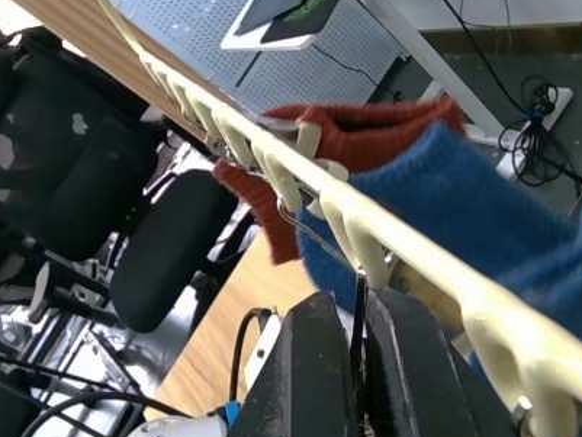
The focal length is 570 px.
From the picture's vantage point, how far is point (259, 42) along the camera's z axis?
1231 millimetres

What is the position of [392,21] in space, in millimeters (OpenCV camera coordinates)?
(207, -399, 1167)

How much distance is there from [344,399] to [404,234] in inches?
1.25

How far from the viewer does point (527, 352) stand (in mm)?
69

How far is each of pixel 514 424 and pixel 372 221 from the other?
0.041 meters

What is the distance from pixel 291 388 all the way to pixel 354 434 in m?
0.010

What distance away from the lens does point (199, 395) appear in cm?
63.9

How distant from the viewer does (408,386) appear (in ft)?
0.223

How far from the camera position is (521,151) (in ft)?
4.062

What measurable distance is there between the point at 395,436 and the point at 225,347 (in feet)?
1.980

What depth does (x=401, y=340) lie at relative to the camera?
76mm

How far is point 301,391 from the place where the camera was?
6.9cm

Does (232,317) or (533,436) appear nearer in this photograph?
(533,436)

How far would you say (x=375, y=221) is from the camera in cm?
9.5

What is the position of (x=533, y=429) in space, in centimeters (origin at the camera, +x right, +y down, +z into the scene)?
(3.1, 2.7, 7.1)

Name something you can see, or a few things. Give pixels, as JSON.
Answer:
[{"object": "hanger bar", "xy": [446, 269]}]
